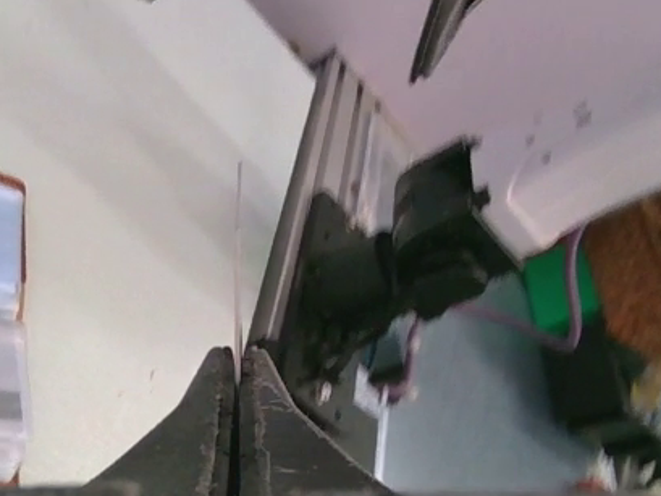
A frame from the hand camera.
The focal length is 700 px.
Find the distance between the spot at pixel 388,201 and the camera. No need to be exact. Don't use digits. sixty-seven centimetres
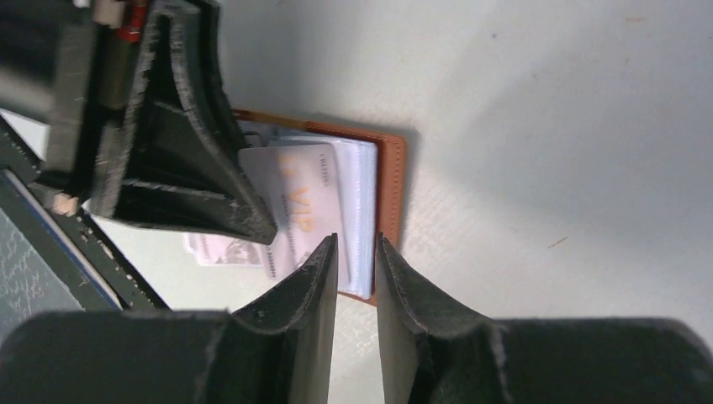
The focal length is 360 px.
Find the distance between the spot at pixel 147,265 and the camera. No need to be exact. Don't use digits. thirty-three centimetres
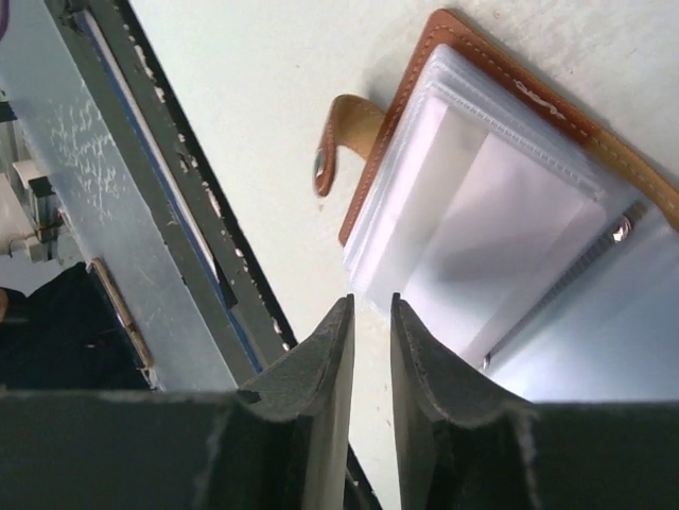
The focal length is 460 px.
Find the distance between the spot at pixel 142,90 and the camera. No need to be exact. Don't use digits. thirty-two centimetres
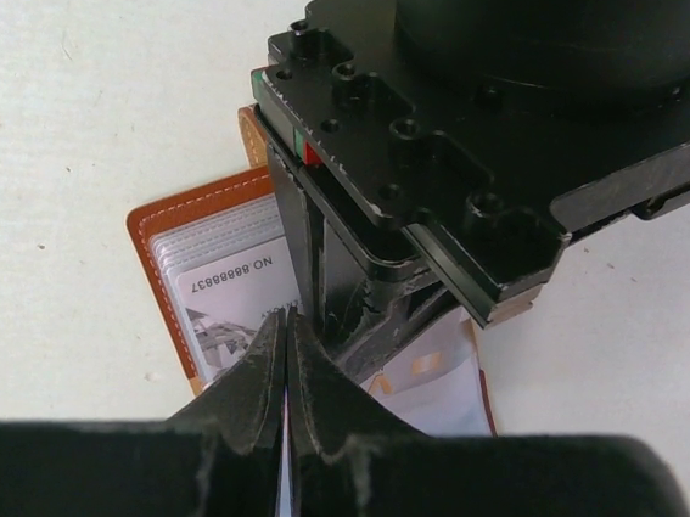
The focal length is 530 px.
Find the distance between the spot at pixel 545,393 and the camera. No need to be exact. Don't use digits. twenty-three centimetres
